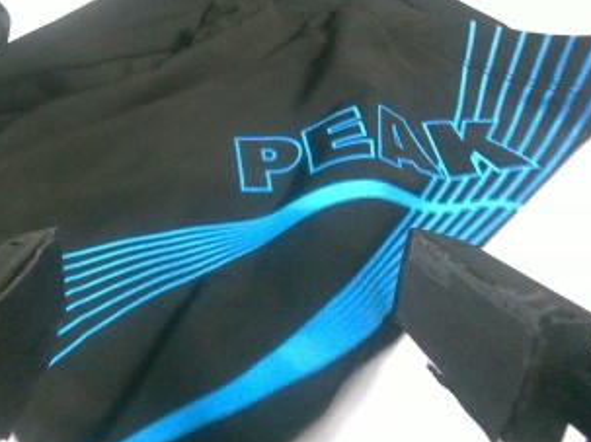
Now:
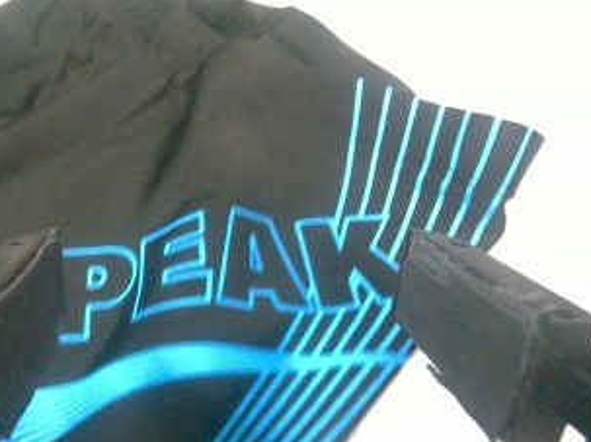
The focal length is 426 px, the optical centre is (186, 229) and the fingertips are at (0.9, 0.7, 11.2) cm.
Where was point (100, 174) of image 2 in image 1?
[257, 88]
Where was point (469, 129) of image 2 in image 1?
[572, 50]
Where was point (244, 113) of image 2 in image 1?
[375, 46]
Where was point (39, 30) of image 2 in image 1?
out of view
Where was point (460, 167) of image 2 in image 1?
[563, 80]
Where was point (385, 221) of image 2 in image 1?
[496, 123]
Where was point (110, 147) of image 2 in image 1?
[263, 70]
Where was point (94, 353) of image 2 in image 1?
[279, 197]
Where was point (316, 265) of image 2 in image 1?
[442, 150]
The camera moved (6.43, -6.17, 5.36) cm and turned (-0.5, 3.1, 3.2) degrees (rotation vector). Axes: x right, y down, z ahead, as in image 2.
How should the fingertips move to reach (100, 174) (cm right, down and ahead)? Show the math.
In image 1: (257, 88)
Lens distortion: small
With the camera's turn undone = (257, 88) rotated by (0.5, -3.1, -3.2) degrees = (226, 82)
Disparity in x = 226 - 100 = 126 px
Pixels from centre = 226 - 186 = 40 px
Depth = (focal length × move right - pixels from centre × move ahead) / disparity = (426 × 6.43 - 40 × 5.36) / 126 = (2739.18 - 214.4) / 126 = 2524.78 / 126 = 20.0 cm
Right of the camera = (x - centre x) × depth / focal length = (100 - 186) × 20.0 / 426 = -4.0 cm
Down from the camera = (y - centre y) × depth / focal length = (174 - 229) × 20.0 / 426 = -2.6 cm
Offset = (right, down, depth) - fingertips = (-4.0, -2.6, 20.0) - (0.9, 0.7, 11.2) = (-4.9, -3.3, 8.8) cm
Between the fingers? no
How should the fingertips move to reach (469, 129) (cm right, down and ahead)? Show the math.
In image 1: (572, 50)
Lens distortion: small
With the camera's turn undone = (572, 50) rotated by (0.5, -3.1, -3.2) degrees = (523, 34)
Disparity in y = 34 - 129 = -95 px
Pixels from centre = 34 - 229 = -195 px
Depth = (focal length × move down - pixels from centre × move ahead) / disparity = (426 × (-6.17) - (-195) × 5.36) / (-95) = (-2628.42 - (-1045.2)) / (-95) = -1583.22 / (-95) = 16.7 cm
Right of the camera = (x - centre x) × depth / focal length = (469 - 186) × 16.7 / 426 = 11.1 cm
Down from the camera = (y - centre y) × depth / focal length = (129 - 229) × 16.7 / 426 = -3.9 cm
Offset = (right, down, depth) - fingertips = (11.1, -3.9, 16.7) - (0.9, 0.7, 11.2) = (10.2, -4.6, 5.5) cm
Between the fingers? no
